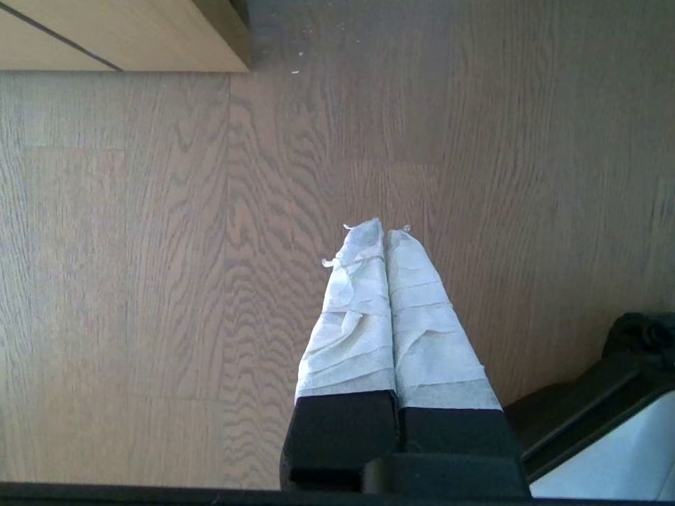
closest to cam between pixel <635, 435> and pixel <110, 155>?
=> pixel <635, 435>
Say the depth of pixel <11, 466>. Use centimeters. Digits only.
=> 65.1
Find the distance between pixel <62, 176> and the camera. Use centimeters. Digits only.
=> 59.7
I'd like to know the distance between pixel <635, 435> and pixel <406, 21>. Use centimeters. Digits only.
=> 49.6
